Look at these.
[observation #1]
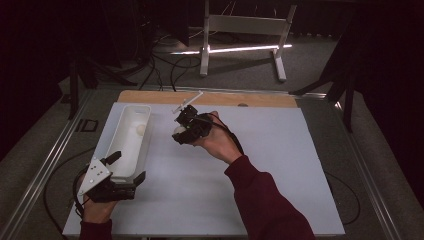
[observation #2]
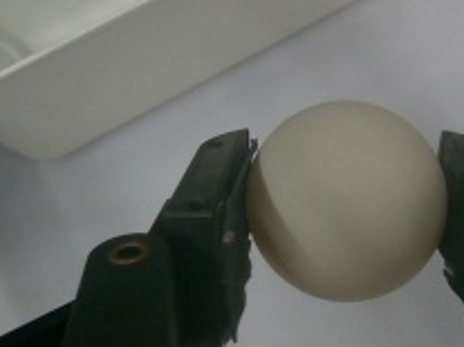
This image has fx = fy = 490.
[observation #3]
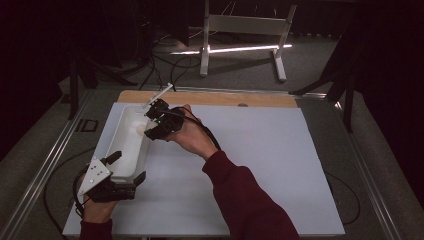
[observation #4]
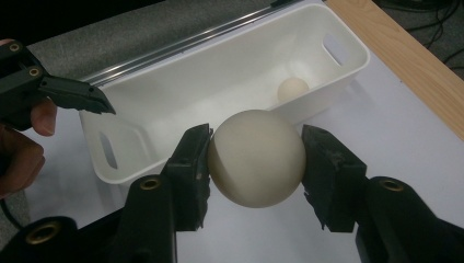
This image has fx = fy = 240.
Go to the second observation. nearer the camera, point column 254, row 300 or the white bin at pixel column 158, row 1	the white bin at pixel column 158, row 1
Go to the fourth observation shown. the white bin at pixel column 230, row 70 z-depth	292 millimeters
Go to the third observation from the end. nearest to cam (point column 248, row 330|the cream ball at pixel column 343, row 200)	the cream ball at pixel column 343, row 200
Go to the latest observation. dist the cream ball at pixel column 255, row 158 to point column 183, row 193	29 millimeters
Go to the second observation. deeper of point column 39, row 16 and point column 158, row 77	point column 39, row 16
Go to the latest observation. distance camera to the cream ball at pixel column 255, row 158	87 millimeters
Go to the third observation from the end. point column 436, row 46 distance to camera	289 millimeters
